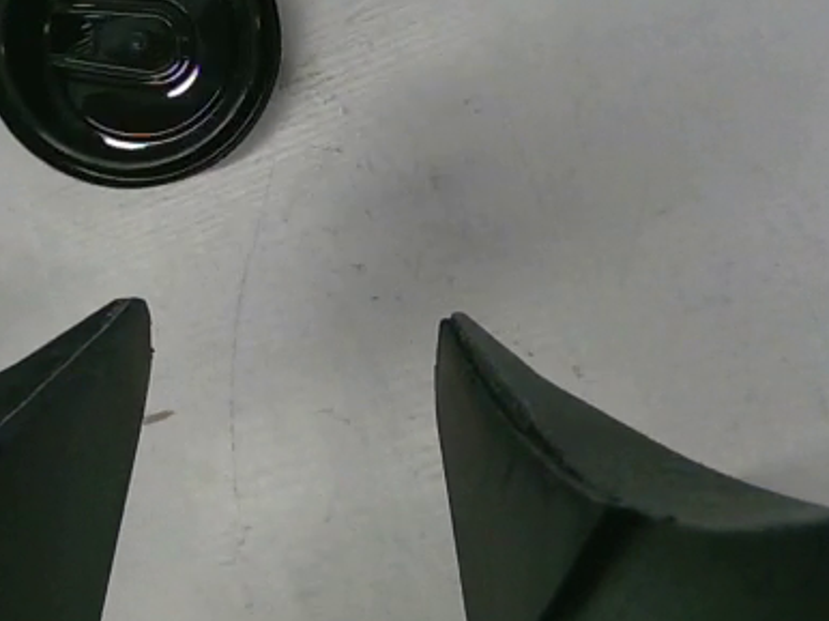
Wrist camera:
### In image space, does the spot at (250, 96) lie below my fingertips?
No.

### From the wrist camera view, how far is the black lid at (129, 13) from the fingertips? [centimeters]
Distance is 15.0cm.

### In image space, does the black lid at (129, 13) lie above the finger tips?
Yes.

